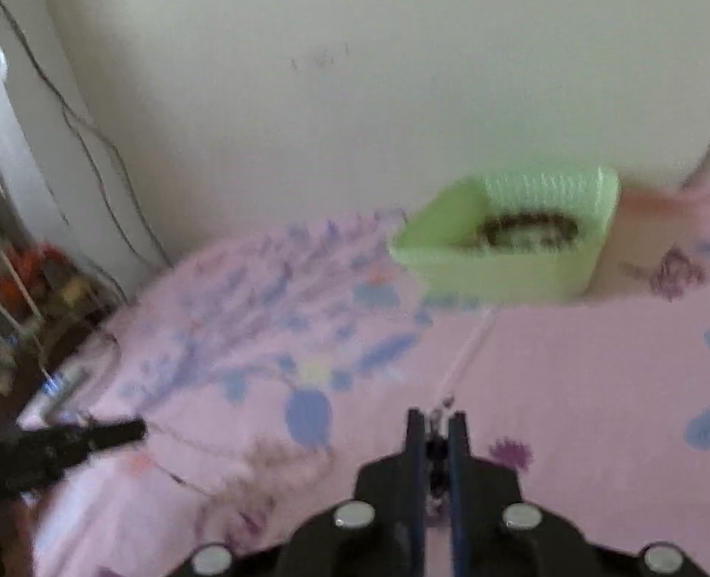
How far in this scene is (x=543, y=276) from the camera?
0.959 ft

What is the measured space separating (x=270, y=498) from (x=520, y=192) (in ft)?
1.171

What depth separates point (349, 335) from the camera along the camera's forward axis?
37.8 centimetres

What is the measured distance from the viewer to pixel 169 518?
278 mm

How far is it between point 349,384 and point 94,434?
0.606 feet

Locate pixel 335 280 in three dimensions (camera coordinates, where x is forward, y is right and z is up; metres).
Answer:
(0.479, -0.021, 0.009)

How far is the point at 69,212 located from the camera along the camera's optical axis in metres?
0.766

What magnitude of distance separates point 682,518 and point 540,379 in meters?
0.125

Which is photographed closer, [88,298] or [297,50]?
[297,50]

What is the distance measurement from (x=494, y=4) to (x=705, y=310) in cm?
31.6

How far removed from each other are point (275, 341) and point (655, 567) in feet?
1.267

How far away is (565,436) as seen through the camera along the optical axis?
8.38 inches

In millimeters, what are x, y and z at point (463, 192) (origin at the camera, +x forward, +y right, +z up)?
(448, 108, 98)

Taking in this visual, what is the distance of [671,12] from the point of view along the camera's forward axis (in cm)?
25.8

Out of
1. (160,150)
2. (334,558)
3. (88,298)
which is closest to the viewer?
(334,558)

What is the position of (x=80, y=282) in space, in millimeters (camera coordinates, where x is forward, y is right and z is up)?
(800, -558, 21)

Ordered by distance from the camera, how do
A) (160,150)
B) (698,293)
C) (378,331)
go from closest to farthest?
1. (698,293)
2. (378,331)
3. (160,150)

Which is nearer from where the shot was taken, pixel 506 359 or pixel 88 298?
pixel 506 359

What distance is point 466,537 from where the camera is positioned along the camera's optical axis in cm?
7.2

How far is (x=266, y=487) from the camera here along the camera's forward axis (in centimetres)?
27.1

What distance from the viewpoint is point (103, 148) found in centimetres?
78.4

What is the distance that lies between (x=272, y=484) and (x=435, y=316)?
0.583 feet

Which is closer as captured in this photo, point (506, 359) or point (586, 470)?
point (586, 470)
